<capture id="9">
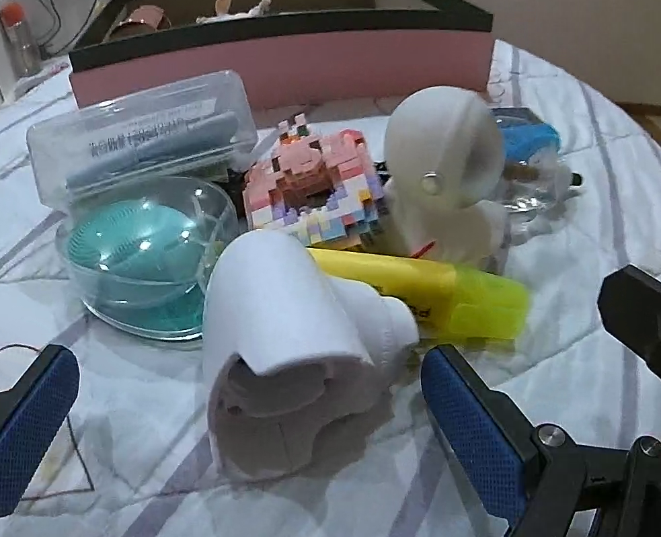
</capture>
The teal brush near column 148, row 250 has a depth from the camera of 12.4 cm.
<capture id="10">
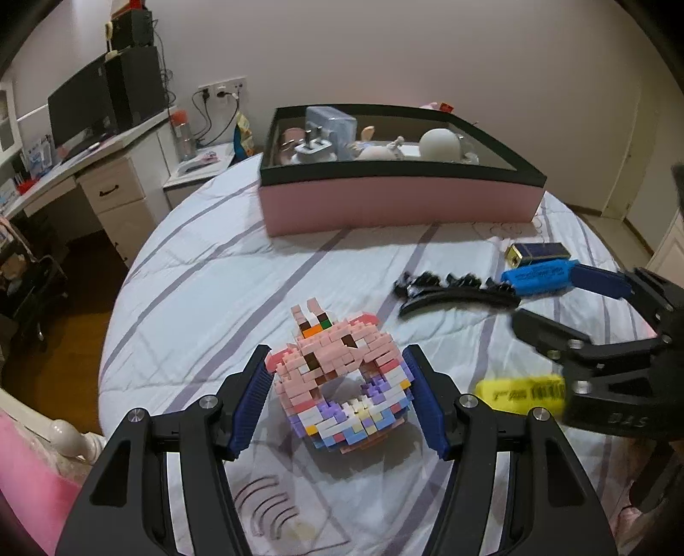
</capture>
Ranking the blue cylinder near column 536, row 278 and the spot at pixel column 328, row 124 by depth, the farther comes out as the spot at pixel column 328, row 124.
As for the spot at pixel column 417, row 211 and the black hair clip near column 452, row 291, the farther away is the spot at pixel column 417, row 211.
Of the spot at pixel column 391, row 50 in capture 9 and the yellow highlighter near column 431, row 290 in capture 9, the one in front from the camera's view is the yellow highlighter near column 431, row 290 in capture 9.
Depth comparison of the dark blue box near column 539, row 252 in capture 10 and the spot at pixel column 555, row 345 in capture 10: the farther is the dark blue box near column 539, row 252 in capture 10.
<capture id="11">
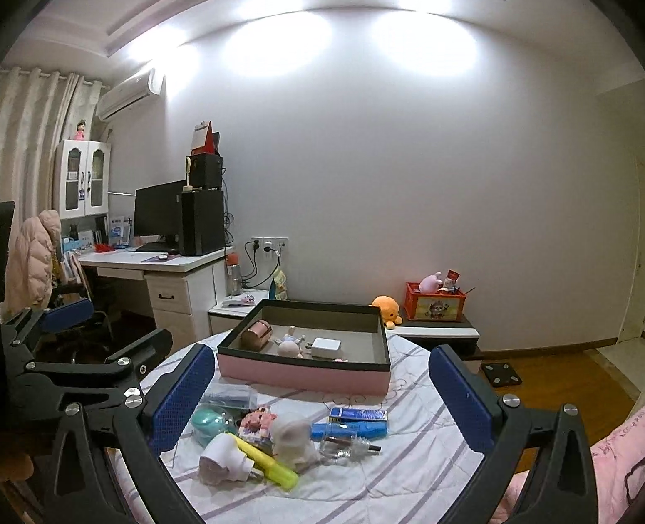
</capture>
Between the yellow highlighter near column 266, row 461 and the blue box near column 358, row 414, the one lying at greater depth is the blue box.
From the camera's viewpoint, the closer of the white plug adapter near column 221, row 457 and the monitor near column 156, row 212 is the white plug adapter.
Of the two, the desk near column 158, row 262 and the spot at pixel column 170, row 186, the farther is the spot at pixel column 170, row 186.
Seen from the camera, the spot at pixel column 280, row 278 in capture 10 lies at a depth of 17.1 cm.
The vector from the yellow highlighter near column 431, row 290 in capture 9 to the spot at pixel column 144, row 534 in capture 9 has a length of 10.8 cm.
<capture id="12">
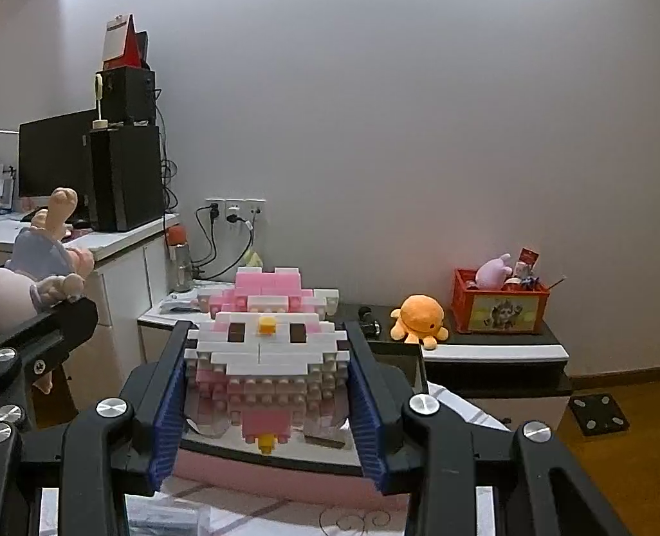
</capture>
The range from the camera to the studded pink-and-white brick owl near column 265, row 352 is 9.6 cm.
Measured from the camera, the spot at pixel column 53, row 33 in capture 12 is 133.5 cm away.
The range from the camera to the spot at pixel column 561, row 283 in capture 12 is 142.9 cm.
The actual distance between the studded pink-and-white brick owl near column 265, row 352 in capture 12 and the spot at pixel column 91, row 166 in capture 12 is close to 136.4 cm.
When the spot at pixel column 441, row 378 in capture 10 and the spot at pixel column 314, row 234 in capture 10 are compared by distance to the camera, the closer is the spot at pixel column 441, row 378 in capture 10.
